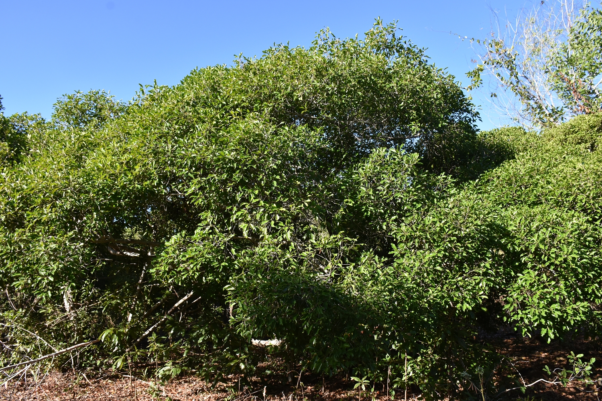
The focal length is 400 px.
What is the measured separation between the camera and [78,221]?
5.74 meters

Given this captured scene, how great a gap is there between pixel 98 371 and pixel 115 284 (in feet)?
5.27

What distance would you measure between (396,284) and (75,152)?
18.3ft

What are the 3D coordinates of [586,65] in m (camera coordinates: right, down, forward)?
(6.84, -3.24, 9.47)

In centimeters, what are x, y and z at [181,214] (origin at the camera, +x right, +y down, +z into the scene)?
(-232, 28, 765)

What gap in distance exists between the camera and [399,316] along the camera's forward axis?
4.62 meters

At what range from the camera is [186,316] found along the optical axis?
818 cm

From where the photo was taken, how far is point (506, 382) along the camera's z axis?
624 cm

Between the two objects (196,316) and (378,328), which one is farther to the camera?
(196,316)

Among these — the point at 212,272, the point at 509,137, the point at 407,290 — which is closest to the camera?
the point at 407,290

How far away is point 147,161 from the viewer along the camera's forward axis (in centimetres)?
585

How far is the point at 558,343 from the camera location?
9539 millimetres

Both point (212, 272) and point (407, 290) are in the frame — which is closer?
point (407, 290)

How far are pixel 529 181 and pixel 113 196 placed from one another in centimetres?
638

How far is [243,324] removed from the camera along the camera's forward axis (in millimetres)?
4961

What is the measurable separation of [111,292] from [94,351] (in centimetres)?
105

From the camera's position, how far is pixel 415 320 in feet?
15.1

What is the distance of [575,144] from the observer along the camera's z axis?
401 inches

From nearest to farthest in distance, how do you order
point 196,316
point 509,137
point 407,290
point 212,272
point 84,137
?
point 407,290
point 212,272
point 84,137
point 196,316
point 509,137

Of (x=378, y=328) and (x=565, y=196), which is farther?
(x=565, y=196)

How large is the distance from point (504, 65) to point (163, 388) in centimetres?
1645

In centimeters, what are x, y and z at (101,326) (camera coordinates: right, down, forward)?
(-362, 229, 717)

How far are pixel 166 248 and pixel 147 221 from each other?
1.97 m
